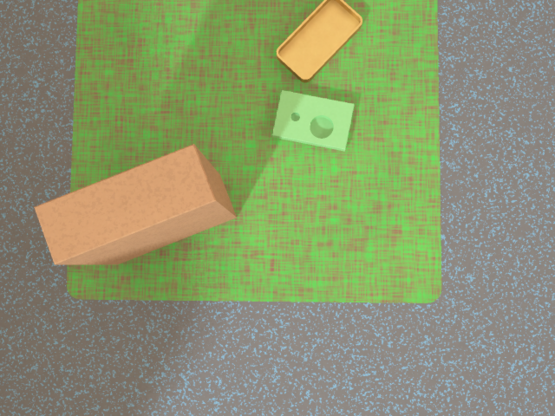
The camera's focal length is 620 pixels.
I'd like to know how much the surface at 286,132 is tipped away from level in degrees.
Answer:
1 degree
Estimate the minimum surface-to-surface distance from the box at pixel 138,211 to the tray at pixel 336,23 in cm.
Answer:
10.9 centimeters
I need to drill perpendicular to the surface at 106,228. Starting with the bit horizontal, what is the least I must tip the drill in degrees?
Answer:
90 degrees
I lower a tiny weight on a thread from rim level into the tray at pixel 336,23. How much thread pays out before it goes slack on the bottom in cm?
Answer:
0.8 centimeters
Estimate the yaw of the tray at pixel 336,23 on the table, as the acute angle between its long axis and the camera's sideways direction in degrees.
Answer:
46 degrees
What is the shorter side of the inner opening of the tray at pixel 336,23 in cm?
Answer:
3.5 centimeters
